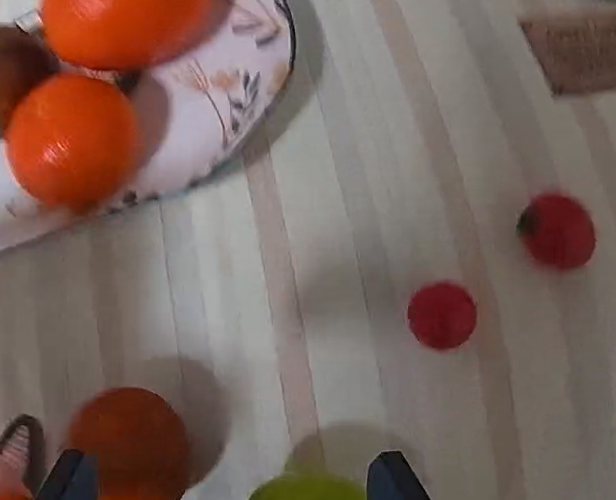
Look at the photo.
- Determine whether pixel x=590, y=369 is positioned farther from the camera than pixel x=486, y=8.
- no
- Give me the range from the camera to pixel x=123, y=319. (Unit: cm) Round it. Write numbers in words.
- twenty-three centimetres
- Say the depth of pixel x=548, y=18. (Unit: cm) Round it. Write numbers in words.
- twenty-four centimetres
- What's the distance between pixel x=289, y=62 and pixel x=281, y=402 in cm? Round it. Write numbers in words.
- fifteen centimetres
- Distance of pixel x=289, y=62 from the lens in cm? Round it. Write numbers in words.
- twenty-two centimetres
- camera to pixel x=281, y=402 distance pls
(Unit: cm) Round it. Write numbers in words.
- twenty-one centimetres
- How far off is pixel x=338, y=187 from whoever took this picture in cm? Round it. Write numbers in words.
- twenty-three centimetres
